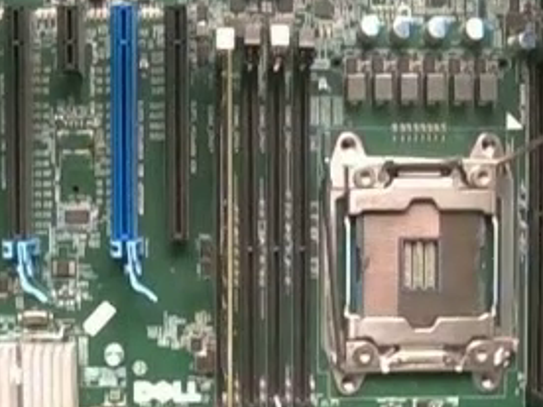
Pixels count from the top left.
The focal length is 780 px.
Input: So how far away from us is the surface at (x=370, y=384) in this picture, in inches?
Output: About 12.4 in.
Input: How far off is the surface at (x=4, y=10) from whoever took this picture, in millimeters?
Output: About 289 mm.
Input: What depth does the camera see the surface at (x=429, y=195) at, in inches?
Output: About 12.2 in.
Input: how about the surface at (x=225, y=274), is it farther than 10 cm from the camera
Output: Yes.
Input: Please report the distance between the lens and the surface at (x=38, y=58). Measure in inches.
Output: About 11.8 in.
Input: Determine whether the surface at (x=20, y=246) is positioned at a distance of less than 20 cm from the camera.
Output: No.
